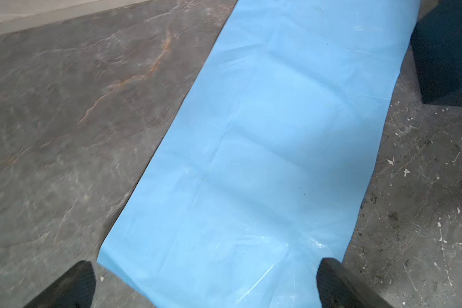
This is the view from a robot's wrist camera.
Question: The paper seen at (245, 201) is to the right of the end effector, true?
Answer: Yes.

Question: How far should I advance the hand so its fingertips are level with the paper in cm? Spell it out.
Answer: Seventeen centimetres.

